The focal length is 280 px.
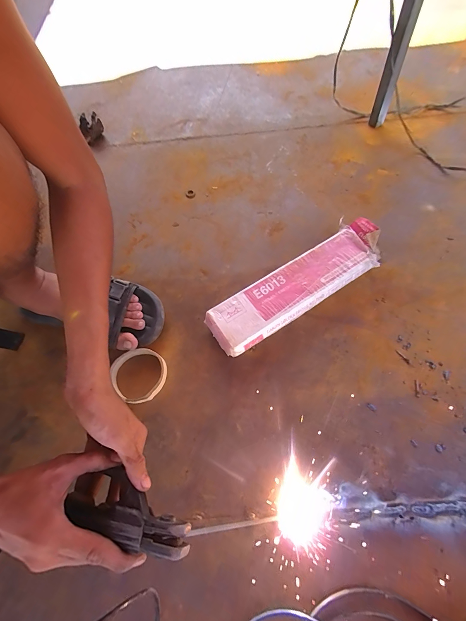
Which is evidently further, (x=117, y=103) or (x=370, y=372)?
(x=117, y=103)

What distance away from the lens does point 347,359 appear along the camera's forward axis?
18.14 inches

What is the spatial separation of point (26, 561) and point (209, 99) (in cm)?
93.9

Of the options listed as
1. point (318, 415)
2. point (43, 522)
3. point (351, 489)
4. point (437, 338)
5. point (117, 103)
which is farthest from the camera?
point (117, 103)

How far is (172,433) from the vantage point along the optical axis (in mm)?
430

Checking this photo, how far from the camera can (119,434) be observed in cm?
28.2

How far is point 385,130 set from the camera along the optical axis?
67.8 cm

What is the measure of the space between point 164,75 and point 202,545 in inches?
44.03

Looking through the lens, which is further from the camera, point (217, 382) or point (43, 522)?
point (217, 382)

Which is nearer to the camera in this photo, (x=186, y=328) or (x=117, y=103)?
(x=186, y=328)

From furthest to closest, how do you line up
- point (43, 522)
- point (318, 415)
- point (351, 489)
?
point (318, 415)
point (351, 489)
point (43, 522)

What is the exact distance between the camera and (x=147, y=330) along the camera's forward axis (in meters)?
0.491

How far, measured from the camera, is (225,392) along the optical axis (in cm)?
44.7

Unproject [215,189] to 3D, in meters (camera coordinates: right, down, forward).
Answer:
(-0.038, -0.269, 0.631)

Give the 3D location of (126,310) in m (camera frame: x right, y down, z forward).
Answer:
(-0.183, 0.000, 0.483)

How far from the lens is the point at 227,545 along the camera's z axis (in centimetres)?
36.6

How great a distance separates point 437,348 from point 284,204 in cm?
38.8

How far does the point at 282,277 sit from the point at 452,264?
324mm

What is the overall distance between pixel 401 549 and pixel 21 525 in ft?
1.399

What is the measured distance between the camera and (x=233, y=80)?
0.793 meters

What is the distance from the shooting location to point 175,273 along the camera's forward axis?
0.545 m

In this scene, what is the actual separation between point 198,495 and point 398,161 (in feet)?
2.460

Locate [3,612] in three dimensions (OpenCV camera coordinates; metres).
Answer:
(-0.283, 0.374, 0.349)
